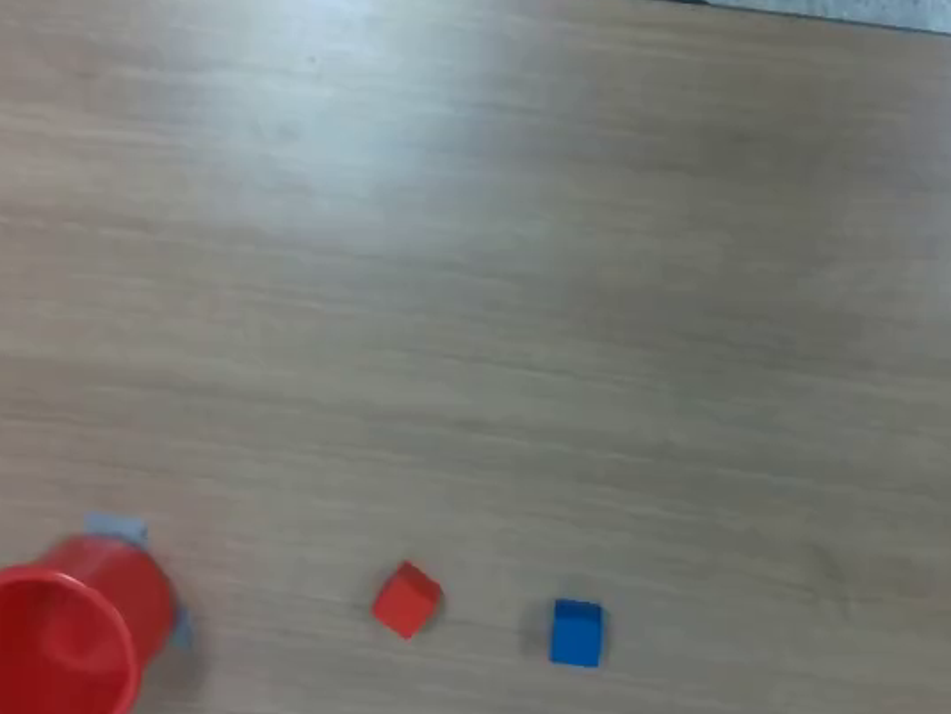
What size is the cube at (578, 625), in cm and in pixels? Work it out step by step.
True size ≈ 3.3 cm
Edge pixels: (574, 665), (581, 602)
Size in the image = sqrt((581 - 574)^2 + (665 - 602)^2) = 63 px
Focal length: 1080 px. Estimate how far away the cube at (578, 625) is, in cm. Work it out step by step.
Distance = focal length * true size / size in the image = 1080 * 3.3 / 63 = 56.6 cm
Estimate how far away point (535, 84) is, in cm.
52.6
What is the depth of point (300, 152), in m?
0.538
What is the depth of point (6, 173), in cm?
54.7
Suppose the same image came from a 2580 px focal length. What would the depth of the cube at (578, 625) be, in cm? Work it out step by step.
Distance = focal length * true size / size in the image = 2580 * 3.3 / 63 = 135.1 cm
